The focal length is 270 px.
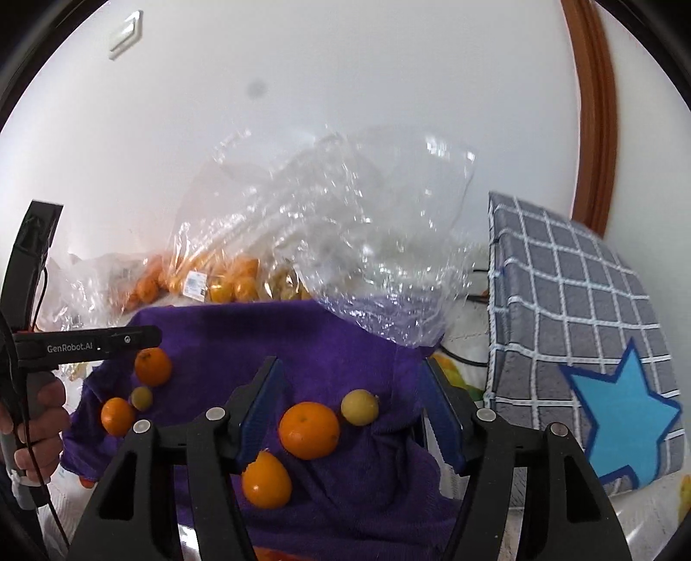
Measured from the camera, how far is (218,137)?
0.317 metres

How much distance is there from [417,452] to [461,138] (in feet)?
1.283

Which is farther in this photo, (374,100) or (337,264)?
(374,100)

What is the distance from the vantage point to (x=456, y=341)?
0.780 ft

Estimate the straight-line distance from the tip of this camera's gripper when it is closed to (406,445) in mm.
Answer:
75

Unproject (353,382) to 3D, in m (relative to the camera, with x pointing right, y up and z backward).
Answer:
(0.003, -0.073, -0.211)

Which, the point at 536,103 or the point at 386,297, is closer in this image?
the point at 386,297

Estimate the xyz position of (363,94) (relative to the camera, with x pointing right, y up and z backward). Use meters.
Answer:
(0.018, 0.273, -0.289)

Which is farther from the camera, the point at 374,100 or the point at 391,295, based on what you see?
the point at 374,100

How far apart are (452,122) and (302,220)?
26.0cm

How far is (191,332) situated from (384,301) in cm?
21.5

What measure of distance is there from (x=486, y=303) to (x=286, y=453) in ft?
0.801

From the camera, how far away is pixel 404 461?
0.146 metres

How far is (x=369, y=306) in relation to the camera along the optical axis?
229 millimetres

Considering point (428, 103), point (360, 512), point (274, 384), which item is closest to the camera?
point (274, 384)

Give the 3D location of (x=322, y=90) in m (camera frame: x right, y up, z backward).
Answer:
(-0.038, 0.279, -0.285)

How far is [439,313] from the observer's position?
203 millimetres

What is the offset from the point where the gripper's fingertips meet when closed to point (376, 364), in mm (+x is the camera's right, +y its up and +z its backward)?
(20, -22, -86)

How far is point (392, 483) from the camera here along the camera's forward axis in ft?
0.451

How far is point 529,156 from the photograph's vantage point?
0.318 metres

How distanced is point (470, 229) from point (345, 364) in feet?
1.029

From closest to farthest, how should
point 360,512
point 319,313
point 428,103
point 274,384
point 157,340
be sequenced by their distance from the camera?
point 274,384
point 360,512
point 157,340
point 319,313
point 428,103

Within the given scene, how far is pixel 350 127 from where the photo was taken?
31.9 cm

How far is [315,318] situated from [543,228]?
276 mm

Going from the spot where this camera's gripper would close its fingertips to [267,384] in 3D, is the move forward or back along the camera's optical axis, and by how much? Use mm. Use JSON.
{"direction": "back", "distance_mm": 35}

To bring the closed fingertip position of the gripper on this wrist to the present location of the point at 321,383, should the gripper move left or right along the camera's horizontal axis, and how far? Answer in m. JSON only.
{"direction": "left", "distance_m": 0.026}

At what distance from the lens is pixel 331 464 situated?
0.154 meters
